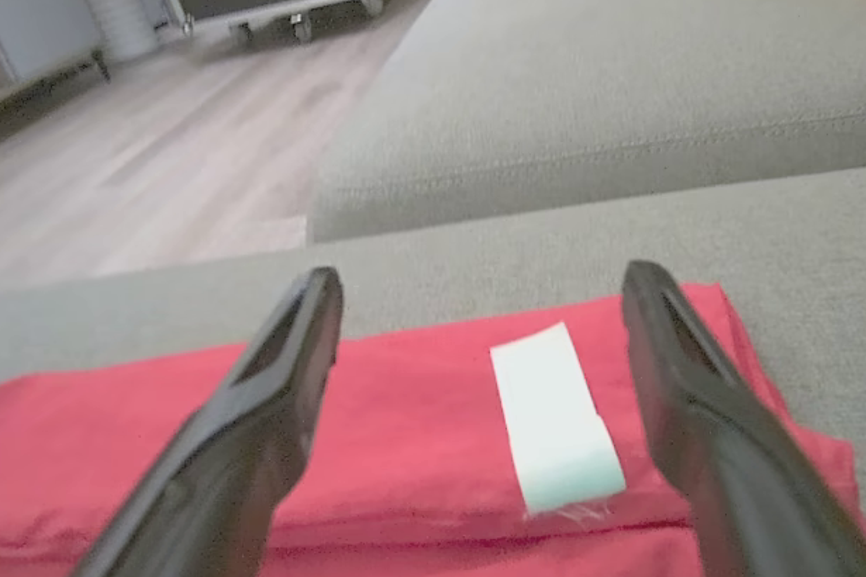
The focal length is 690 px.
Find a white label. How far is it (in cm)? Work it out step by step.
Location: (551, 421)
Edges: (509, 434), (594, 406)
Span in the image = √((594 − 509)² + (434 − 406)²) = 89 px
True span ≈ 2.5 cm
Depth = focal length × true span / span in the image = 690 × 2.5 / 89 = 19.4 cm
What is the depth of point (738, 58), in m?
0.550
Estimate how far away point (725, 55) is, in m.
0.558
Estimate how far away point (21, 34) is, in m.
2.438
